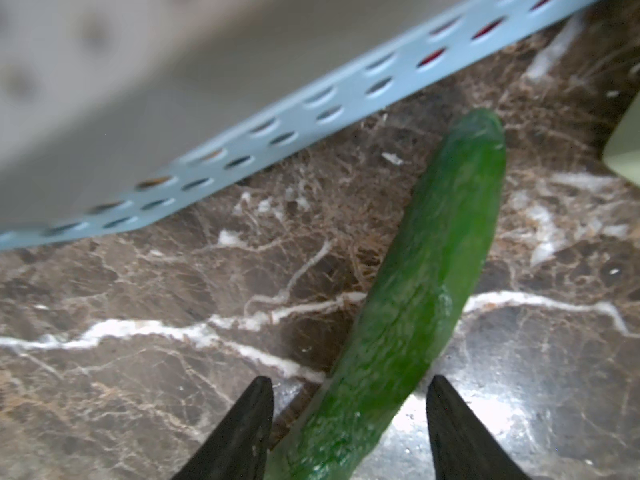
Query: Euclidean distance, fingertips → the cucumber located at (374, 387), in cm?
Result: 1.7 cm
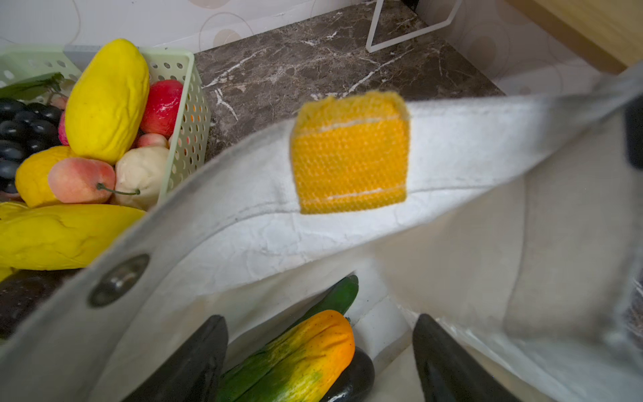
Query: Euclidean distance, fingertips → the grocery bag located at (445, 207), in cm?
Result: 7.0 cm
